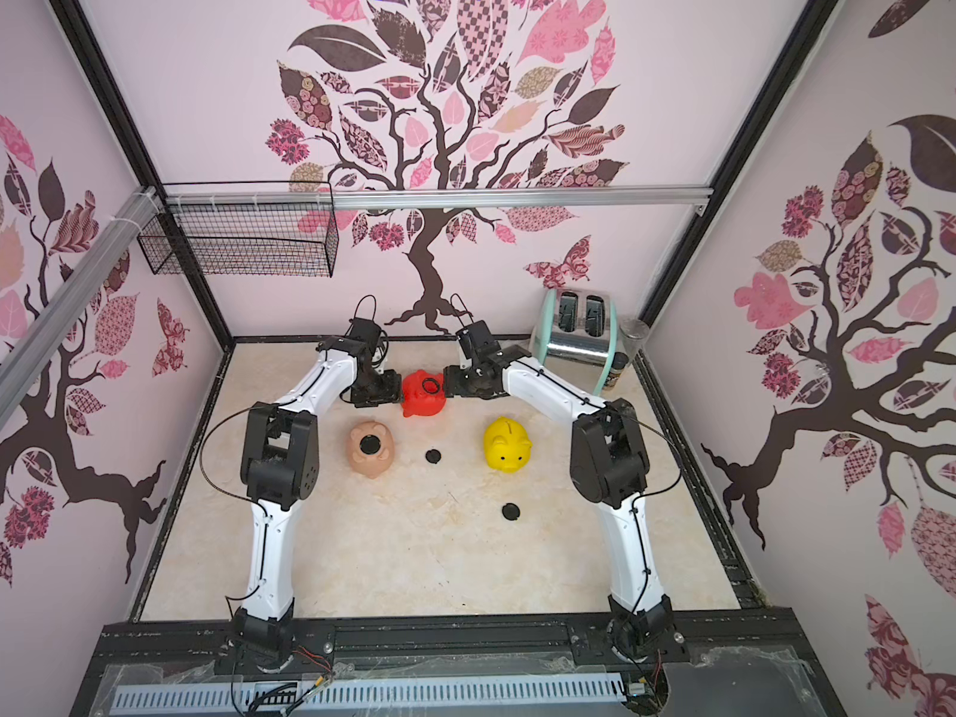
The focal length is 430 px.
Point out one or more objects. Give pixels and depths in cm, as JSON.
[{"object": "black plug", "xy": [370, 443], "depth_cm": 91.3}, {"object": "peach piggy bank", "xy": [371, 447], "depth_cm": 90.8}, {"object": "black plug", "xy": [512, 512], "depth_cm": 90.8}, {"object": "glass jar behind toaster", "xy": [633, 334], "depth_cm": 104.3}, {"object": "black wire basket", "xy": [282, 241], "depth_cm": 81.5}, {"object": "mint chrome toaster", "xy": [584, 323], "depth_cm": 100.3}]
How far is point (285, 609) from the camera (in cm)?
65.9
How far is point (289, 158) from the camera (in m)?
0.89
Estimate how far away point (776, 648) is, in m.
0.75
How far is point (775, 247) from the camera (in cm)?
81.1
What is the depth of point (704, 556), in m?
0.86
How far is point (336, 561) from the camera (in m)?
0.85
